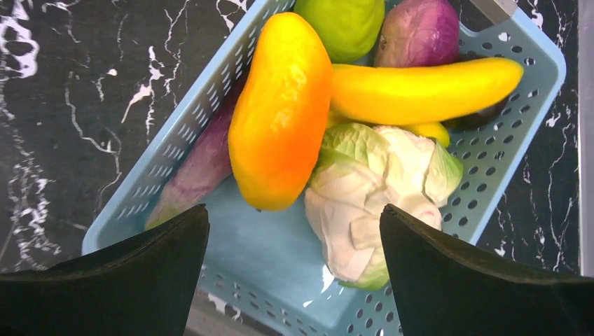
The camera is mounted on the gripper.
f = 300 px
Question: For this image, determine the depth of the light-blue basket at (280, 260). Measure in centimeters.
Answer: ~26cm.

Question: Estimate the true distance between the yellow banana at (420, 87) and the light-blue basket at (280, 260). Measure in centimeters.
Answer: ~18cm.

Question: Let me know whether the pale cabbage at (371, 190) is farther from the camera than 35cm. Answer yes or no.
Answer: No.

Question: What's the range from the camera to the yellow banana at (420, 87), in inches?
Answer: ~8in.

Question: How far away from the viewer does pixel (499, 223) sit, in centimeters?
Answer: ~32cm.

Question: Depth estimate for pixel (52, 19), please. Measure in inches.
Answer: ~9in.

